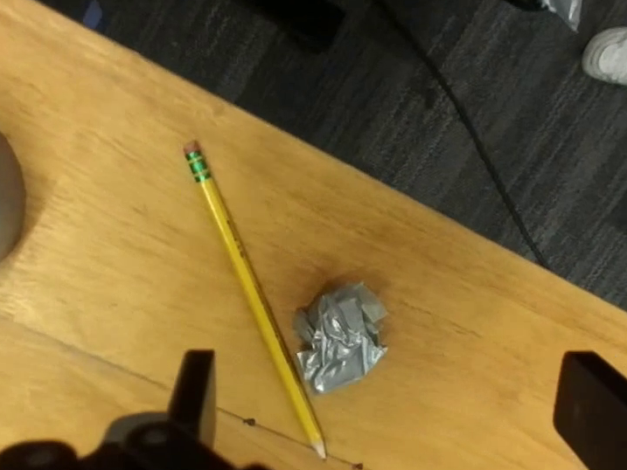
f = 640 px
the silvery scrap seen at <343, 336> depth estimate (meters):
0.317
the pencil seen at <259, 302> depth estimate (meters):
0.323
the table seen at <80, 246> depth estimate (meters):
0.312
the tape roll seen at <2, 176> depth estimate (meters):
0.270
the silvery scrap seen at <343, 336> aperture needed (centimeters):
4.8
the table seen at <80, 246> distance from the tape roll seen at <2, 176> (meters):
0.054
